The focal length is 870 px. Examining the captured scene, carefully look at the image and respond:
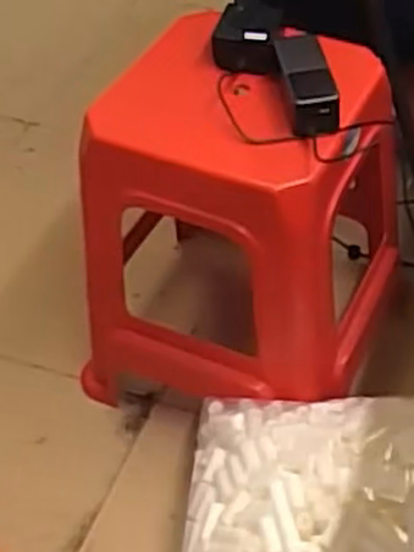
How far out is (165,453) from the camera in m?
1.268

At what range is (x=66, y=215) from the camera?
1672 millimetres

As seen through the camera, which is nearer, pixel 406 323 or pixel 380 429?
pixel 380 429

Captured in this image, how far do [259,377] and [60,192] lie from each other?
751 mm

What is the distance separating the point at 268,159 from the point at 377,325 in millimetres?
415

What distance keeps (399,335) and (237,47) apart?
1.607ft

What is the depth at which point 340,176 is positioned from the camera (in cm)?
91.4

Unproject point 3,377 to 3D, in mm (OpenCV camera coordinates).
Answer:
(-303, 150, 1385)

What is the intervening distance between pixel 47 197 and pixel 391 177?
2.583ft

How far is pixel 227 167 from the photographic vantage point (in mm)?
960

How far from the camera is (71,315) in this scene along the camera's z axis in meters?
1.406

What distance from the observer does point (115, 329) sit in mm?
1205

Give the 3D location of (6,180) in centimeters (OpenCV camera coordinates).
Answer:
(-39.1, -19.2, 177.6)

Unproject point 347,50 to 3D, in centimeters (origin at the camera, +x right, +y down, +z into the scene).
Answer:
(17.7, -28.6, 107.6)

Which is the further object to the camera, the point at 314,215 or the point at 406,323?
the point at 406,323

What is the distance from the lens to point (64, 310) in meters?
1.413

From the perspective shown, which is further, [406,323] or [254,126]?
[406,323]

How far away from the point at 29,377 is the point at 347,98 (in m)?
0.656

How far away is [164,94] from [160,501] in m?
0.553

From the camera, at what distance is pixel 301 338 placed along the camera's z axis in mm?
1099

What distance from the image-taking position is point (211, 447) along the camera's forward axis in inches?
42.12
